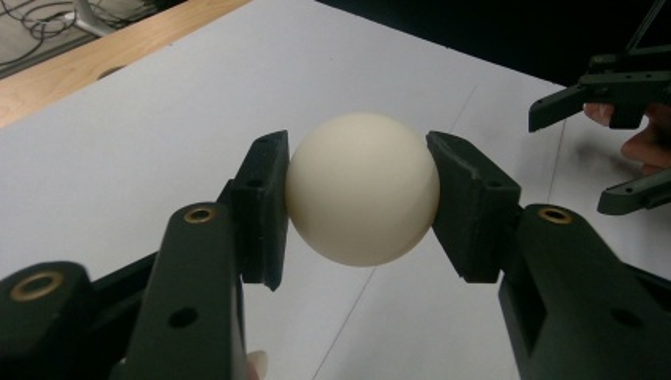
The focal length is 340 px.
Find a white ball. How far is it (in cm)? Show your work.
Position in the image: (361, 176)
Opposite edges: (287, 189), (439, 189)
Size in pixels = 439 − 287 = 152 px
Real size ≈ 4.4 cm
Depth = focal length × real size / size in pixels = 340 × 4.4 / 152 = 9.8 cm
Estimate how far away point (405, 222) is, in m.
0.095
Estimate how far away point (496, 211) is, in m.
0.080
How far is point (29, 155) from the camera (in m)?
0.249
